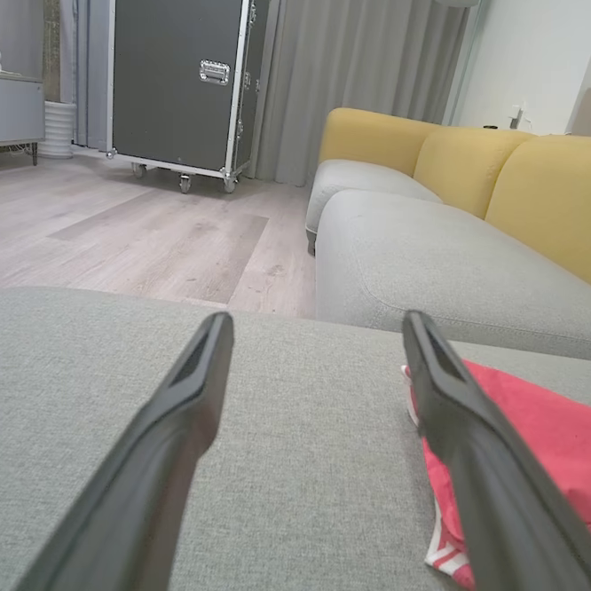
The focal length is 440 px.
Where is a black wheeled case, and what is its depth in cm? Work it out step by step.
Location: (177, 59)
Opposite edges: (107, 55), (249, 77)
Apparent size = √((249 - 107)² + (77 - 55)²) = 144 px
Physical size ≈ 77.3 cm
Depth = focal length × physical size / apparent size = 440 × 77.3 / 144 = 236.2 cm
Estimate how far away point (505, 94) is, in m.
2.409
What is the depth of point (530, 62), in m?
2.171
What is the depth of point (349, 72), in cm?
340.0
